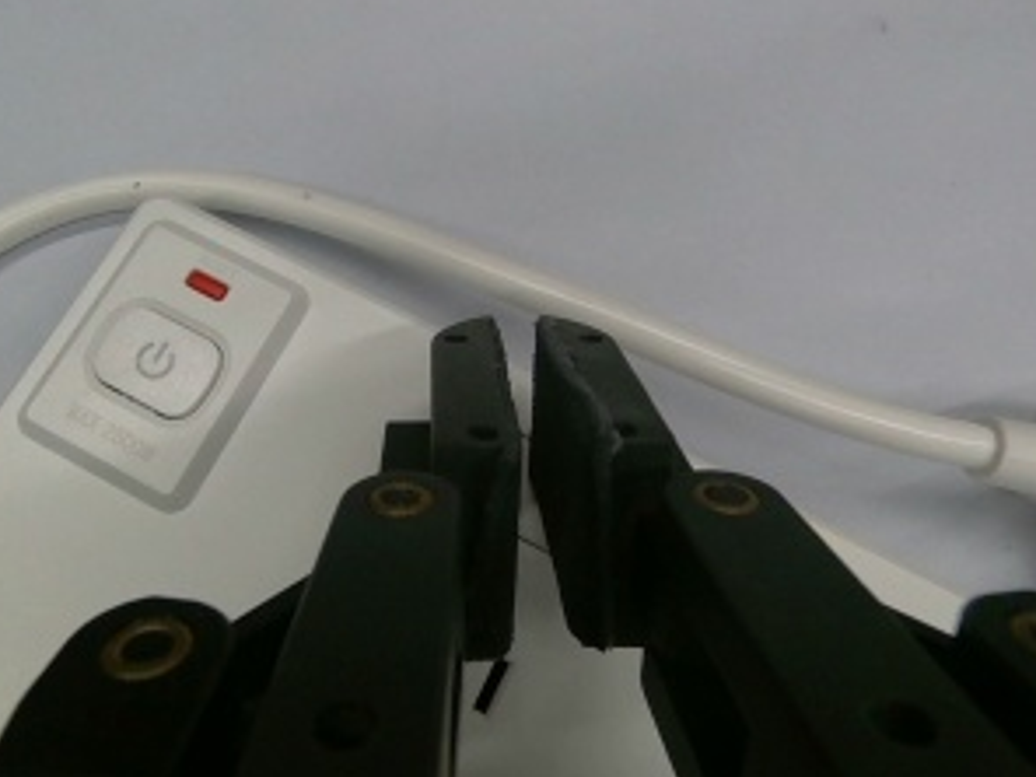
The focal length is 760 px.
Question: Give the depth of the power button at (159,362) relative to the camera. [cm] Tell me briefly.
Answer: The distance from the camera to the power button at (159,362) is 11.1 cm.

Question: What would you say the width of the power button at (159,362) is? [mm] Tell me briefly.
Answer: The physical width of the power button at (159,362) comes out to 13 mm.

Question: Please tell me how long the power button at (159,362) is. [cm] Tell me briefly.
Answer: The true length of the power button at (159,362), not its pixel size, is 1.8 cm.

